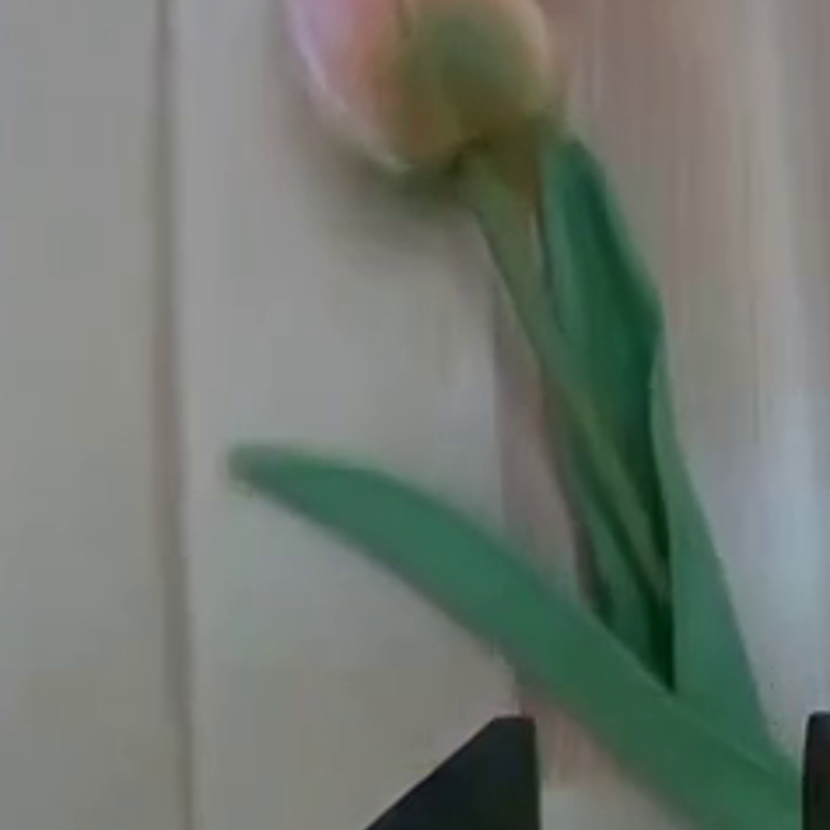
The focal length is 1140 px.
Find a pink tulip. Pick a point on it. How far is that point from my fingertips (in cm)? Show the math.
Where the fingertips would meet: pixel (676, 770), depth ≈ 10.9 cm
Pink tulip: pixel (422, 29), depth ≈ 13.3 cm
Forward = object depth - fingertip depth = 13.3 - 10.9 = 2.4 cm
Right of the fingertips ≈ -2.8 cm
Down from the fingertips ≈ -8.3 cm
Distance = √(forward² + right² + down²) = √(2.4² + (-2.8)² + (-8.3)²) = 9.1 cm
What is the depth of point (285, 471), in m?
0.159
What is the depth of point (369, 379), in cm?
16.0
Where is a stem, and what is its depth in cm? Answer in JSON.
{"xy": [506, 232], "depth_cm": 16.3}
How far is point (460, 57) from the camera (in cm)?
13.5
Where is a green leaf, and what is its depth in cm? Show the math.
Pixel: (600, 278)
Edge pixels: (560, 144), (737, 735)
Apparent size = √((737 - 560)² + (735 - 144)²) = 617 px
Actual size ≈ 8.7 cm
Distance from the camera = focal length · actual size / apparent size = 1140 · 8.7 / 617 = 16.1 cm
